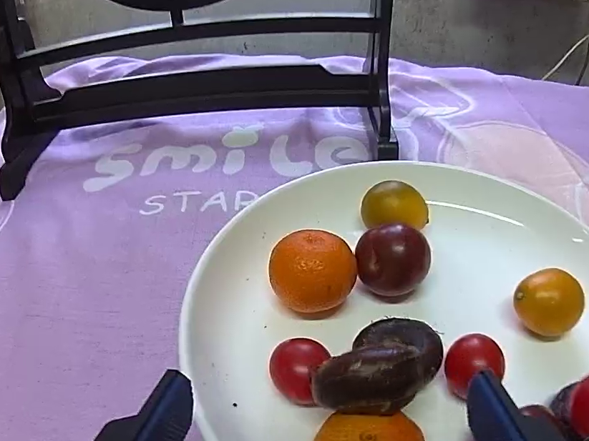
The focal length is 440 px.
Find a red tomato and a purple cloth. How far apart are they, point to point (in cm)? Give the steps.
Red tomato: pixel (293, 363), depth: about 18.6 cm
Purple cloth: pixel (3, 331), depth: about 21.5 cm
Offset across the image: about 18.5 cm
Depth offset = 21.5 - 18.6 = 2.9 cm
Straight-line distance = sqrt(offset across the image^2 + depth offset^2) = sqrt(18.5^2 + 2.9^2) = 18.7 cm
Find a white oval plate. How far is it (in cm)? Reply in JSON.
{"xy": [492, 231], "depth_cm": 27.9}
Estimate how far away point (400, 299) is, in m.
0.24
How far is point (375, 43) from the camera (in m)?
0.33
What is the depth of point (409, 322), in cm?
20.7
